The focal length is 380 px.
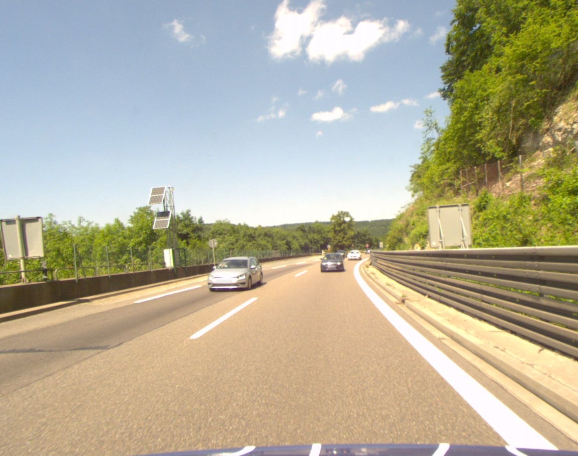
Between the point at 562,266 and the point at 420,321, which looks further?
the point at 420,321

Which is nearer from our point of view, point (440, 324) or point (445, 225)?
point (440, 324)

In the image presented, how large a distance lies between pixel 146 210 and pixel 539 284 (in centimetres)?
3992

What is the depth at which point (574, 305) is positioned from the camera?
154 inches

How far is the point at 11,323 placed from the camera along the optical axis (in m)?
10.1

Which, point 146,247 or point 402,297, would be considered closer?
point 402,297

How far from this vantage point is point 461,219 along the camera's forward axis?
36.2 feet

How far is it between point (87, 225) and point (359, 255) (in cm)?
3582

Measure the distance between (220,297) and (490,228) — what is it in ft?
34.2

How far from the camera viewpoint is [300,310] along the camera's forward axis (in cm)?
1077

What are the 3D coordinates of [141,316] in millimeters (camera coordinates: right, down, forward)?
(-4156, 2548, 10918)

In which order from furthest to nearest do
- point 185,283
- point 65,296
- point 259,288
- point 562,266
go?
point 185,283 → point 259,288 → point 65,296 → point 562,266

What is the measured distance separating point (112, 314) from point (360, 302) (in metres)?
7.46

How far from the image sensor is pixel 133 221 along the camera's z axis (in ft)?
129

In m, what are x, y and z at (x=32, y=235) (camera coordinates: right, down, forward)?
(-7.77, 0.29, 12.22)

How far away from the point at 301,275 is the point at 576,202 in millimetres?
18044

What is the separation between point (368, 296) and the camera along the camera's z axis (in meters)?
13.0

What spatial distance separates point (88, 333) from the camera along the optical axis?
864cm

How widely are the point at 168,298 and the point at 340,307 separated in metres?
7.54

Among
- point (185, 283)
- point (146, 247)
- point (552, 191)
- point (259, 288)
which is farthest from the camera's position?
point (146, 247)

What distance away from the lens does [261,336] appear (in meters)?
7.52

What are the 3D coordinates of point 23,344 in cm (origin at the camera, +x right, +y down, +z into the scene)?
(-531, 238, 790)

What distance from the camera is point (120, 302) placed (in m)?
14.3
